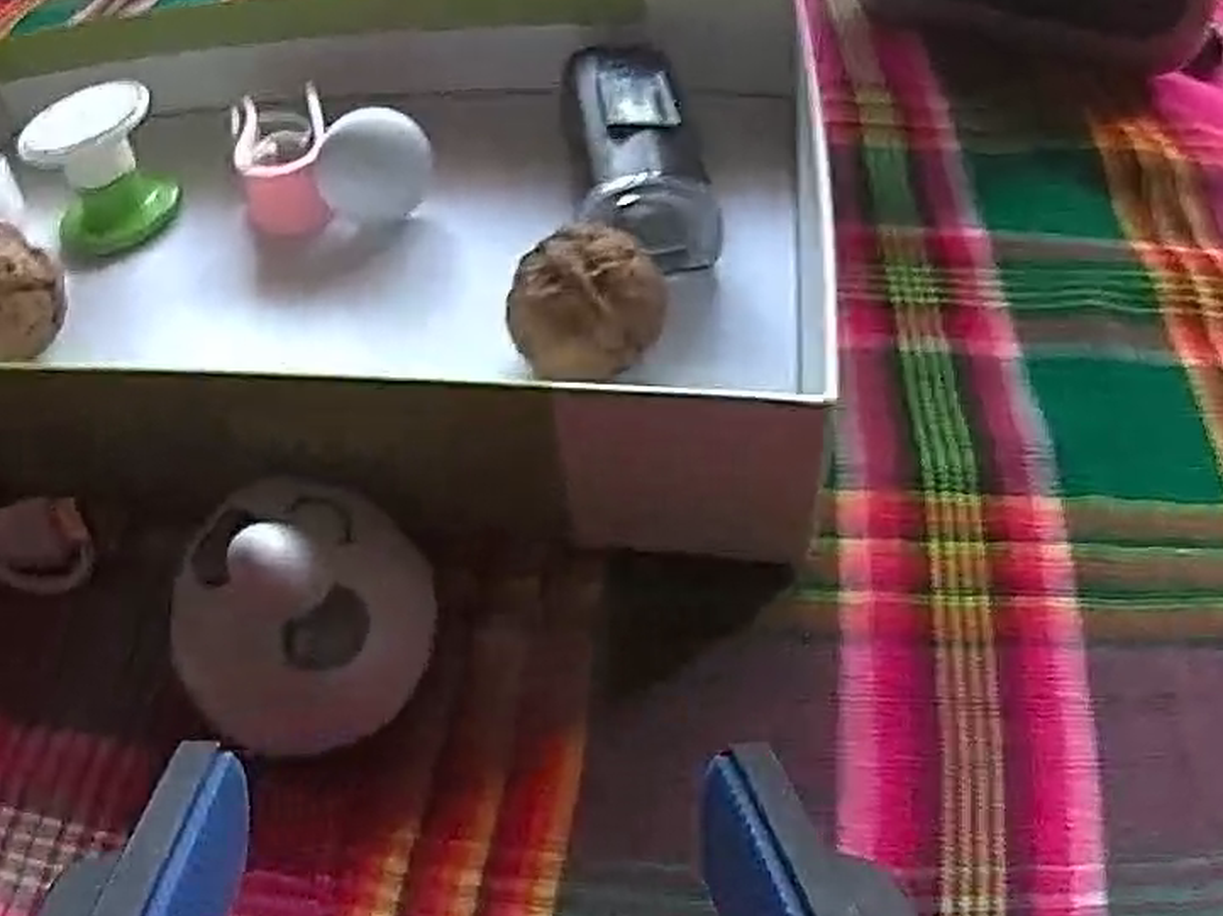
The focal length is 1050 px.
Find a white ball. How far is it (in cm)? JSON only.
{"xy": [371, 166], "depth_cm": 21.4}
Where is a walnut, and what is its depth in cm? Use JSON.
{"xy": [588, 303], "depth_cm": 16.8}
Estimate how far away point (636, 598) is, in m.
0.157
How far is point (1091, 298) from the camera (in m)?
0.181
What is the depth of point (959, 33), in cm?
25.5
